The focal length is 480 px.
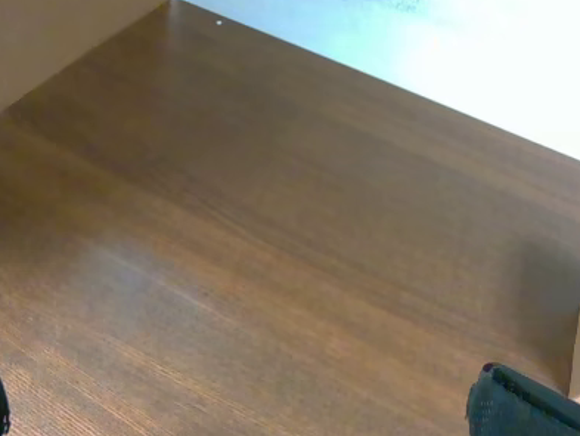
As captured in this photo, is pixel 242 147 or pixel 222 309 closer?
pixel 222 309

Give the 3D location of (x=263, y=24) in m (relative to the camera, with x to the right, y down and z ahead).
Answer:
(-0.048, -0.334, 0.829)

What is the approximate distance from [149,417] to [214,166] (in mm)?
311

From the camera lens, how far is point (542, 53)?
27.67 inches

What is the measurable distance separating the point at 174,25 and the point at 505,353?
67.8 centimetres

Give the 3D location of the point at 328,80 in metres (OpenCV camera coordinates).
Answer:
(0.059, -0.219, 0.774)

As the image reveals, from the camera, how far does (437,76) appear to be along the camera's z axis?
0.777 metres

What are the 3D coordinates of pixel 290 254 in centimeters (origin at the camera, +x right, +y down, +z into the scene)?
(-0.1, 4.1, 53.2)

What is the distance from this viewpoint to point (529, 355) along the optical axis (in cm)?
51.7

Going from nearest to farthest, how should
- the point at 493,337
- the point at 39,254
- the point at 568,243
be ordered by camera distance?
the point at 39,254
the point at 493,337
the point at 568,243

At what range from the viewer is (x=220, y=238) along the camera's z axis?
524 millimetres

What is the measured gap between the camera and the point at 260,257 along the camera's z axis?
1.706ft

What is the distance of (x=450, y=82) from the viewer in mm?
776

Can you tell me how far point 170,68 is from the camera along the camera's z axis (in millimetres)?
708

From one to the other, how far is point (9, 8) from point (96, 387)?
17.37 inches

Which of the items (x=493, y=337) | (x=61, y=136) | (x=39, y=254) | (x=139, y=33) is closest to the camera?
(x=39, y=254)

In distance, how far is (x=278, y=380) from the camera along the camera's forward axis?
0.437 meters

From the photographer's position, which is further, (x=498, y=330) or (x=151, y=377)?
(x=498, y=330)

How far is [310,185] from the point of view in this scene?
60.9 centimetres

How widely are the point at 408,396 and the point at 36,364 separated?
337 millimetres

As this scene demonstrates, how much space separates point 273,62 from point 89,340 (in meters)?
0.530

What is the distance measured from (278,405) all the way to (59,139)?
0.405 meters

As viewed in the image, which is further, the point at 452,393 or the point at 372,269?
the point at 372,269
